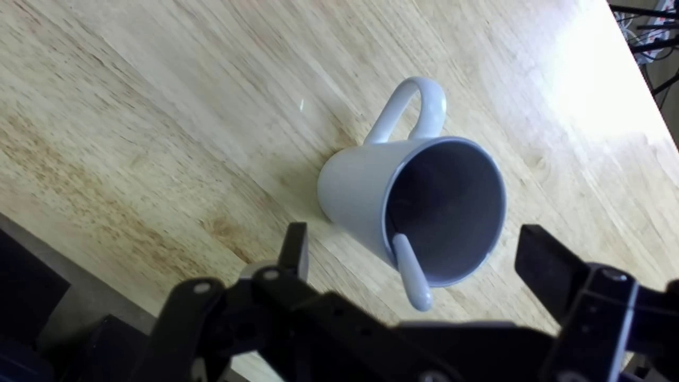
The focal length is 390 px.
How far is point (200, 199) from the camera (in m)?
0.287
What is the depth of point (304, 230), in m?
0.144
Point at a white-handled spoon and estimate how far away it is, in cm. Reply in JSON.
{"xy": [418, 292], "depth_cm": 17.2}
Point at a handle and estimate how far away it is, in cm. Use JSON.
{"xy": [427, 128], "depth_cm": 22.4}
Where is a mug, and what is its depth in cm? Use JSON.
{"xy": [411, 192], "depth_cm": 30.9}
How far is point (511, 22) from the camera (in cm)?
37.2
